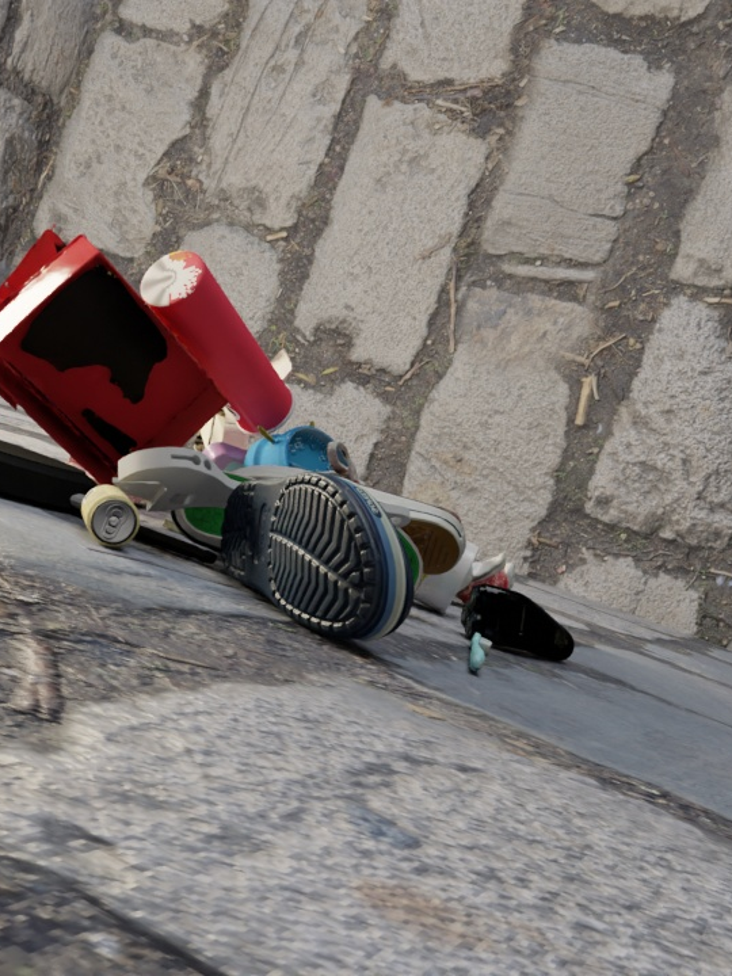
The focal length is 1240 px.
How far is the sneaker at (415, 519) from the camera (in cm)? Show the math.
Opposite edges: (247, 466), (447, 570)
True size parallel to the image plane ≈ 21.4 cm
Apparent size = √((447 - 247)² + (570 - 466)²) = 225 px
Distance from the camera = focal length · true size / apparent size = 1240 · 21.4 / 225 = 117.9 cm
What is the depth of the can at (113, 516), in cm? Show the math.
Opposite edges: (109, 484), (109, 547)
True size parallel to the image plane ≈ 4.8 cm
Apparent size = 547 - 484 = 63 px
Distance from the camera = focal length · true size / apparent size = 1240 · 4.8 / 63 = 94.5 cm
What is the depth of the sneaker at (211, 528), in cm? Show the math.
Opposite edges: (170, 520), (422, 564)
True size parallel to the image plane ≈ 23.0 cm
Apparent size = √((422 - 170)² + (564 - 520)²) = 256 px
Distance from the camera = focal length · true size / apparent size = 1240 · 23.0 / 256 = 111.4 cm
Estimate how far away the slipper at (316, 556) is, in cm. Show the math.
Opposite edges: (220, 556), (407, 556)
True size parallel to the image plane ≈ 13.6 cm
Apparent size = 407 - 220 = 187 px
Distance from the camera = focal length · true size / apparent size = 1240 · 13.6 / 187 = 90.2 cm
